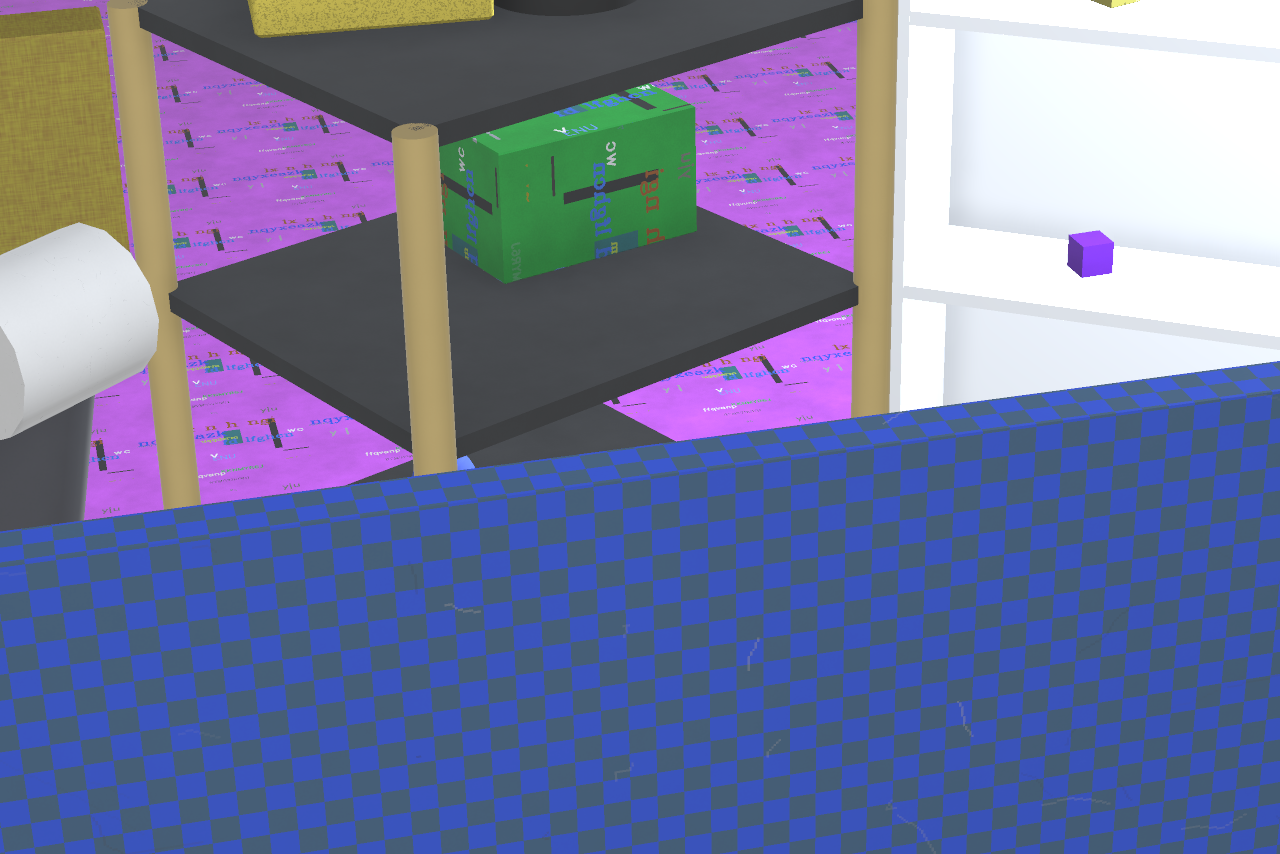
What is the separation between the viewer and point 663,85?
4.50 meters

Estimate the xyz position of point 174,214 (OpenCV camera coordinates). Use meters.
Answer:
(-0.687, -0.314, 4.050)

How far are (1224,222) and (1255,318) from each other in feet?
0.53

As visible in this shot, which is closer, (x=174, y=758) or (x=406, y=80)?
(x=174, y=758)

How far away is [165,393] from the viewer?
1.44 meters

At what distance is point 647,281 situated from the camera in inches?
55.87

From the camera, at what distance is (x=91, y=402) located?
1.05m

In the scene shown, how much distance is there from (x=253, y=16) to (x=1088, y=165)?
1857 millimetres

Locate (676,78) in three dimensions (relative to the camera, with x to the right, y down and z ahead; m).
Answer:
(0.060, -0.575, 4.533)

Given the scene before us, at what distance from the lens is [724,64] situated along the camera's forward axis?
4.59 meters

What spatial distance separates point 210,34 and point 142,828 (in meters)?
0.57

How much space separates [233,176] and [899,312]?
1519mm

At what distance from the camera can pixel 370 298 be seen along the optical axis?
1407 mm

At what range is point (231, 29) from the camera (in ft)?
4.32

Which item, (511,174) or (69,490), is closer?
(69,490)

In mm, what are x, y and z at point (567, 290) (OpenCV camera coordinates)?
(-37, -70, 1411)

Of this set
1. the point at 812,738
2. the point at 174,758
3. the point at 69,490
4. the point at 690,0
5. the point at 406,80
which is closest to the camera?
the point at 174,758

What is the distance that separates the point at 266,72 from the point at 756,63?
11.053 ft

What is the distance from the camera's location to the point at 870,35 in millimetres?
1345

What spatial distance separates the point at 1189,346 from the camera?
307.3 cm

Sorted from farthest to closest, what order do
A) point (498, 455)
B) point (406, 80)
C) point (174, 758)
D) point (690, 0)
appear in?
point (498, 455), point (690, 0), point (406, 80), point (174, 758)

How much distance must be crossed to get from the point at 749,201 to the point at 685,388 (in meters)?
0.63

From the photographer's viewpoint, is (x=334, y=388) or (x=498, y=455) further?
(x=498, y=455)
